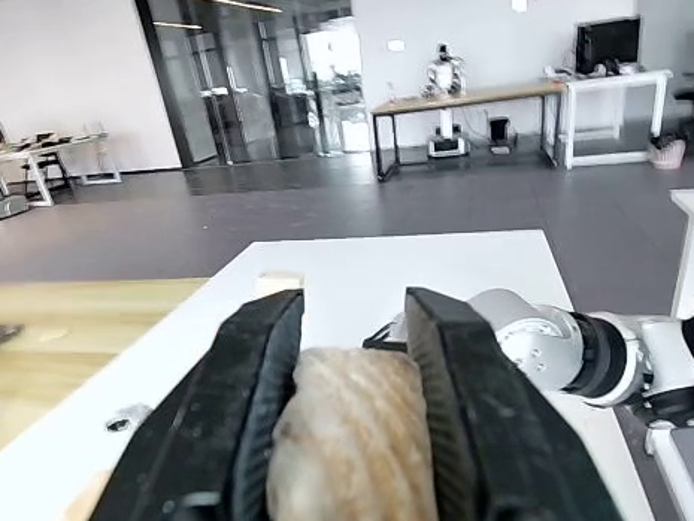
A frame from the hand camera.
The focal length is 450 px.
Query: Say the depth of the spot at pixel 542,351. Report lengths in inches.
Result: 11.3
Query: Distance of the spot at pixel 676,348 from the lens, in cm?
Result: 30.5
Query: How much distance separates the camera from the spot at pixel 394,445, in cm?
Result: 7.0
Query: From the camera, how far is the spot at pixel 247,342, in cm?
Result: 7.2
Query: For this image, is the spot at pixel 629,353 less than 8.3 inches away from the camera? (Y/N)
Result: N.
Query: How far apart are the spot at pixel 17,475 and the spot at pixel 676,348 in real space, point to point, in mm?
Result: 617
